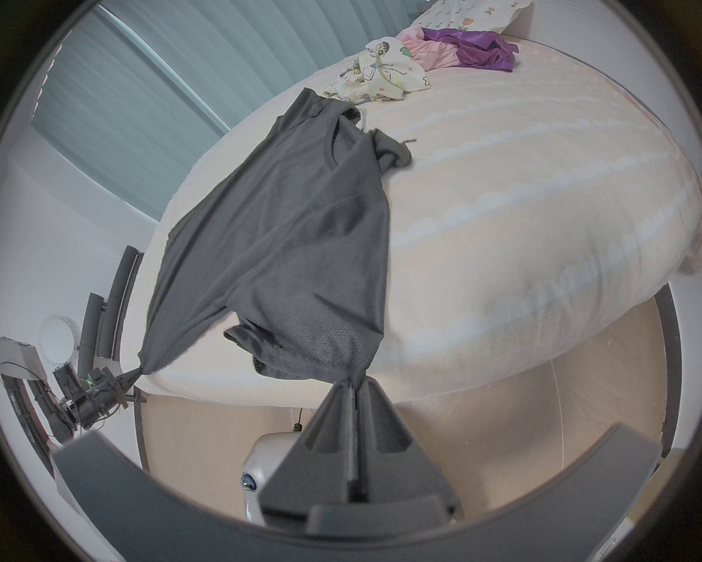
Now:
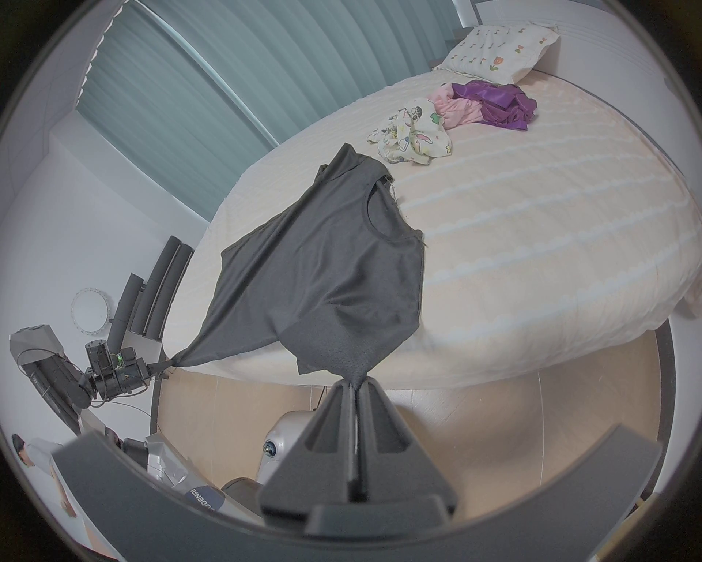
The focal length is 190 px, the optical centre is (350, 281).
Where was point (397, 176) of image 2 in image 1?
[364, 113]
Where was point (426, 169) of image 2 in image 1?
[401, 103]
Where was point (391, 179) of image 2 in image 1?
[358, 113]
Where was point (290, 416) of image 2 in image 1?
[266, 440]
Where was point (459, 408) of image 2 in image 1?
[465, 398]
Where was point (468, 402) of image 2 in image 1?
[475, 390]
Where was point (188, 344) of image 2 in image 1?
[136, 363]
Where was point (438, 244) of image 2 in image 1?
[441, 170]
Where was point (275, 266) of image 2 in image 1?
[209, 247]
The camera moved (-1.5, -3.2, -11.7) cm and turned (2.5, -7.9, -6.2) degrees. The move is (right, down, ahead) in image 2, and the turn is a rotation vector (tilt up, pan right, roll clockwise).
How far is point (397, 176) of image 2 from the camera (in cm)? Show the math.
Match in image 1: (364, 113)
Lens distortion: too large to triangulate
Depth: about 36.7 cm
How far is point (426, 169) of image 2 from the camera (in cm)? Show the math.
Match in image 1: (401, 103)
Lens distortion: too large to triangulate
Depth: about 33.8 cm
